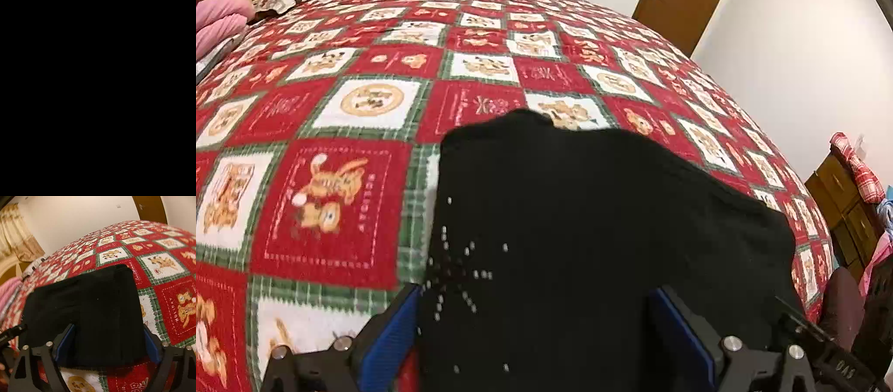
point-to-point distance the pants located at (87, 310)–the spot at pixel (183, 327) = 11.9cm
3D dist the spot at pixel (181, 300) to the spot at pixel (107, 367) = 13.1cm
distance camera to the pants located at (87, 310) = 11.1cm
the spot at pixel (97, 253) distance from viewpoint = 28.7cm
